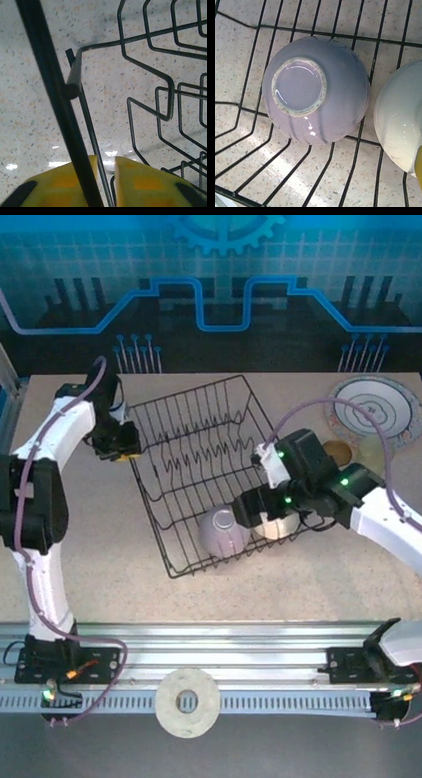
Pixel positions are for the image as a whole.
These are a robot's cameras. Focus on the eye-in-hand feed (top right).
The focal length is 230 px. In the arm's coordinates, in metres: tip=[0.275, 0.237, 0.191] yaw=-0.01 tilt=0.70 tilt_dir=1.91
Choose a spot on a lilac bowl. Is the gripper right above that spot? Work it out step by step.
Lilac bowl: pixel (315, 88)
Going straight down, the gripper lands at: (355, 132)
Offset right in the picture ≈ -0.023 m
Offset up in the picture ≈ 0.041 m
Picture right, in the arm's axes = (cos(yaw), sin(yaw)) = (cos(-0.01), sin(-0.01)) = (1.000, -0.010)
Picture up, in the arm's axes = (-sin(yaw), cos(yaw)) = (0.010, 1.000)
Move = offset right × picture right + offset up × picture up = -0.023 × (1.000, -0.010) + 0.041 × (0.010, 1.000) = (-0.023, 0.041) m
New position = tip + move = (0.275, 0.237) + (-0.023, 0.041) = (0.252, 0.278) m
Length of the move = √((-0.023)² + 0.041²) = 0.047 m
Lined up (within 0.02 m)? 0.047 ≥ 0.02, so no
